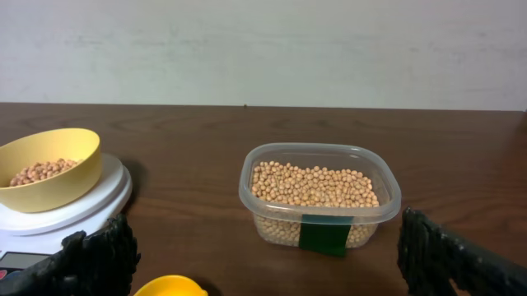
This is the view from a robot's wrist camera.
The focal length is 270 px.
[request] The white scale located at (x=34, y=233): left or right of the hand?
[reply] left
[request] Which way should I jog the tool to line it up with the pale yellow bowl located at (x=67, y=143), left or right?
[reply] left
[request] What forward distance along the gripper's axis separates the fingertips from the pale yellow bowl located at (x=67, y=143)?
[reply] approximately 0.237 meters
[request] How far forward must the end effector still travel before its fingertips come level with the white scale?
[reply] approximately 0.138 meters
